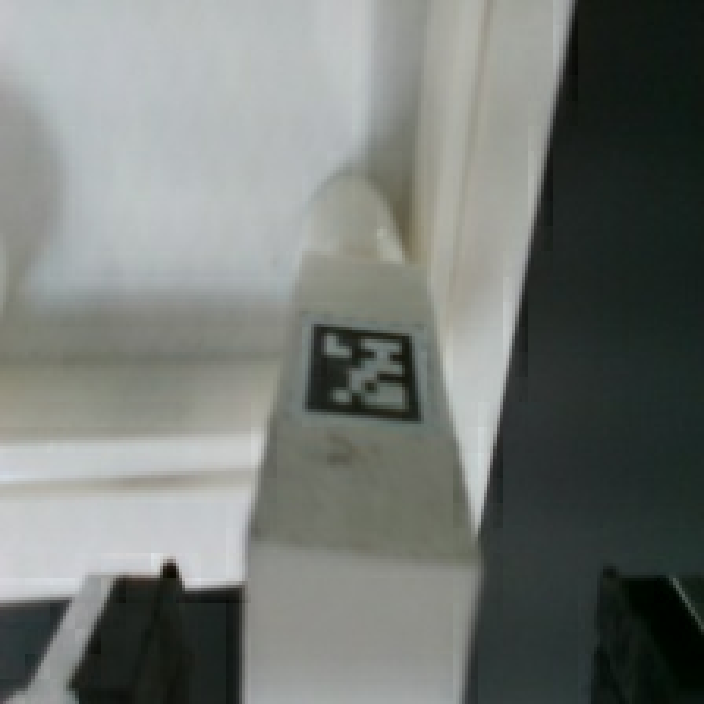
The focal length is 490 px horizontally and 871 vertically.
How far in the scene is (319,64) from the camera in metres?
0.138

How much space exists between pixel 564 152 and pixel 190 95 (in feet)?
0.372

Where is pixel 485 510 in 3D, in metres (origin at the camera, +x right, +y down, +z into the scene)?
(0.053, 0.038, 0.203)

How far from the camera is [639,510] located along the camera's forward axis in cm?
21.8

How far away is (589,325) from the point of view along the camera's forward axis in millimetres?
182

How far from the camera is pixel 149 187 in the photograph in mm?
141

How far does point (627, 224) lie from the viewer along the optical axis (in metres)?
0.170

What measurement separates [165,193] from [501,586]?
0.539ft

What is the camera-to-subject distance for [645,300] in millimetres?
182

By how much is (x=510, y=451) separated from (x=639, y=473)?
0.061 meters

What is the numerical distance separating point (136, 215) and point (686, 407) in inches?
8.24

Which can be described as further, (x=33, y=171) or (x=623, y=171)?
(x=623, y=171)

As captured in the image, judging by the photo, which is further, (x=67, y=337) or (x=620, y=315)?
(x=620, y=315)

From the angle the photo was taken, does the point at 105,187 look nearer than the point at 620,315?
Yes

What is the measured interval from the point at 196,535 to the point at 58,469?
0.038m

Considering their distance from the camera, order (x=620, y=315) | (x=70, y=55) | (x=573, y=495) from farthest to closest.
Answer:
(x=573, y=495), (x=620, y=315), (x=70, y=55)

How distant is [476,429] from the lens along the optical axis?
15.3 centimetres

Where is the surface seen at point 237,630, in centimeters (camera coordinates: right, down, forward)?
(-4.9, 6.5, 20.3)

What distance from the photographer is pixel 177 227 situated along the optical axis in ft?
0.479

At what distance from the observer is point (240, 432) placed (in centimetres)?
14.2

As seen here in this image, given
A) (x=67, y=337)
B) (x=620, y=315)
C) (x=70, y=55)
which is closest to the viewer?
(x=70, y=55)

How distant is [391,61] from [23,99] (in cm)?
9.8

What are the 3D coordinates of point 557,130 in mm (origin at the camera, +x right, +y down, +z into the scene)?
(63, -38, 156)
